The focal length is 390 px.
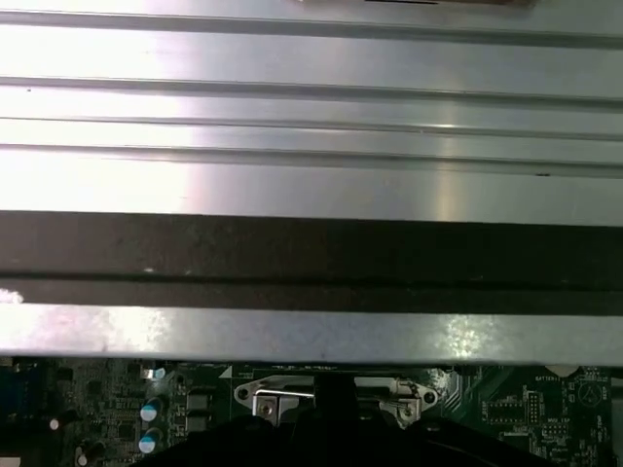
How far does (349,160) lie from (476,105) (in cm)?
8.2

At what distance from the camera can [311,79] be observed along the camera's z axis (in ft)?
0.738

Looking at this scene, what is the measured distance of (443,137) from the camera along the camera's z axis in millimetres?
228

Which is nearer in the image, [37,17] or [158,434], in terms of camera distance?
[158,434]

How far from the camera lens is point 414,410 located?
0.623 feet

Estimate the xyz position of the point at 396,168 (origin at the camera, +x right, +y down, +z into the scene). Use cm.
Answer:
(5.2, -4.1, 22.9)

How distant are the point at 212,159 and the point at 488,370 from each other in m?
0.190

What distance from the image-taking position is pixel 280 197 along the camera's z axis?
22.5 centimetres

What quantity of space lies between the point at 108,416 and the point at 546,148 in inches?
11.19

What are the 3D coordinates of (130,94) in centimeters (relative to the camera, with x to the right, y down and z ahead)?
(-10.5, -8.4, 22.5)

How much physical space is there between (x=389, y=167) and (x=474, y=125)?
0.182 feet

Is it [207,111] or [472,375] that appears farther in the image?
[207,111]

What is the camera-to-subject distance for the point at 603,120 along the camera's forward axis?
0.748 feet

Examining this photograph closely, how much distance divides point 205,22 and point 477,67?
163 mm

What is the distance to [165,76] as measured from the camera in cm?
22.5

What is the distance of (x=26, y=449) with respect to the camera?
0.169 meters

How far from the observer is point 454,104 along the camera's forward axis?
0.227 meters

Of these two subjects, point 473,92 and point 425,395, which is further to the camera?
point 473,92

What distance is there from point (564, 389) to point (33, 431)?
263 mm

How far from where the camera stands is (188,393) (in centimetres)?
18.9

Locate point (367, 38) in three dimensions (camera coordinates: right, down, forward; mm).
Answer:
(35, -119, 230)
